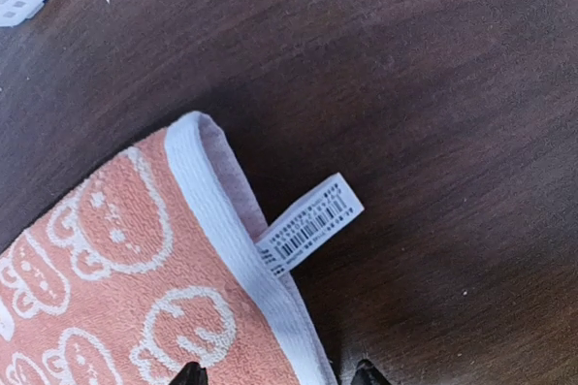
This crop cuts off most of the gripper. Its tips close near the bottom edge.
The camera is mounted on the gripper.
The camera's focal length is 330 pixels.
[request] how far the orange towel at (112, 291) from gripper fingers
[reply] 3.1 in
